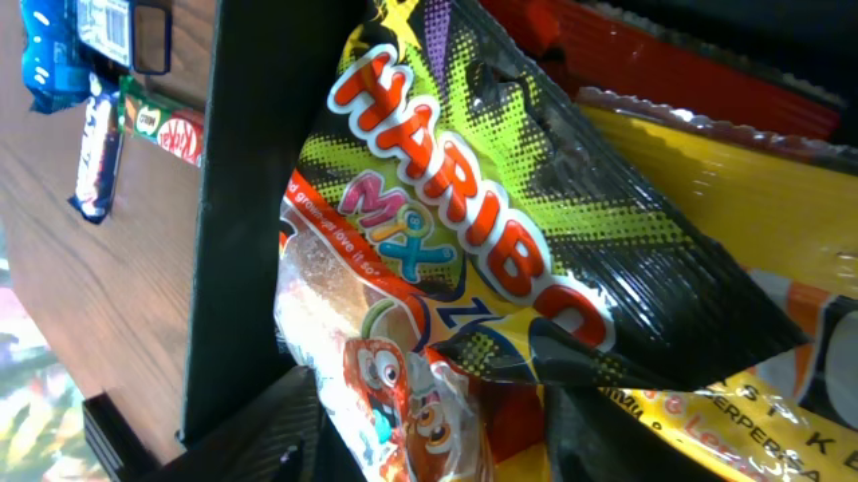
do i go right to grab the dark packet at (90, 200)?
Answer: No
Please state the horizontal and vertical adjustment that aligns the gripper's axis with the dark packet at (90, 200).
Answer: Left by 276 mm / down by 47 mm
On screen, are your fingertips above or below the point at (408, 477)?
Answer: Above
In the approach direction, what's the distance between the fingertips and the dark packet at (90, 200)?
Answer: 261 mm
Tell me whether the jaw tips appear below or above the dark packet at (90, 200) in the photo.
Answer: Below
